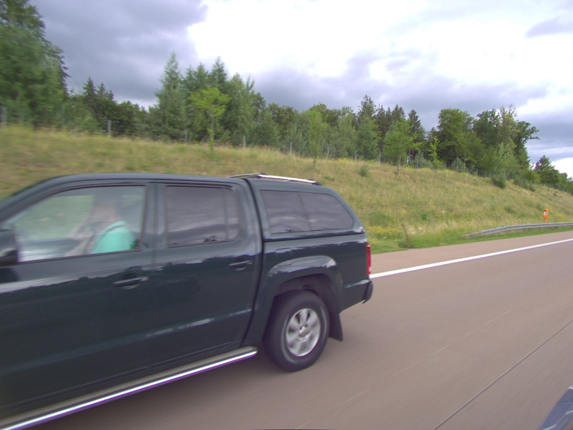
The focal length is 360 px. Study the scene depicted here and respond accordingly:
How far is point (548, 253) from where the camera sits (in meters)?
12.9

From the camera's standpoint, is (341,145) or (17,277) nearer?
(17,277)

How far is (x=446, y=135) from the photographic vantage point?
257 ft

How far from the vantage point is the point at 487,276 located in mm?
8253

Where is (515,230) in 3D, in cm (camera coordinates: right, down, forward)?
(1587, 106, 2424)

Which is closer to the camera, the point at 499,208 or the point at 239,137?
the point at 239,137

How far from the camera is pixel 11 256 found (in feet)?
7.30

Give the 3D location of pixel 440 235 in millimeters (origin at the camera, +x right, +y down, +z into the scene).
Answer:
(7582, 985, 17293)

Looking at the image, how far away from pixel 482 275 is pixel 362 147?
4209 centimetres

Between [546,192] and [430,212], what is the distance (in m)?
69.1

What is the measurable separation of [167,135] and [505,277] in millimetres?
26616

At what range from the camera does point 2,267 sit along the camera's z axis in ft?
6.93

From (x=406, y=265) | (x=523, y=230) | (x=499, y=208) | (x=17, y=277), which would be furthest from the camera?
(x=499, y=208)

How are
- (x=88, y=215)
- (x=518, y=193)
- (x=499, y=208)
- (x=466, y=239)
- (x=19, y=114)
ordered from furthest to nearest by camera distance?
(x=518, y=193) → (x=499, y=208) → (x=19, y=114) → (x=466, y=239) → (x=88, y=215)

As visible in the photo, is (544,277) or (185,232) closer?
(185,232)

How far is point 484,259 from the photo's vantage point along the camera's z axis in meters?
11.3

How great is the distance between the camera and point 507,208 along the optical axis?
40.3 metres

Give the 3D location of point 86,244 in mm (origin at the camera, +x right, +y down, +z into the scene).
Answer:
(-1316, 187, 2375)

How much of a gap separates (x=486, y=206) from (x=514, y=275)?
1286 inches

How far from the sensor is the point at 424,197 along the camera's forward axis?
31.0 metres

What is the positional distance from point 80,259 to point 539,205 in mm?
63248

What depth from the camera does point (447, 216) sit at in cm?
2760

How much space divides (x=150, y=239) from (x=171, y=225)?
1.12 feet
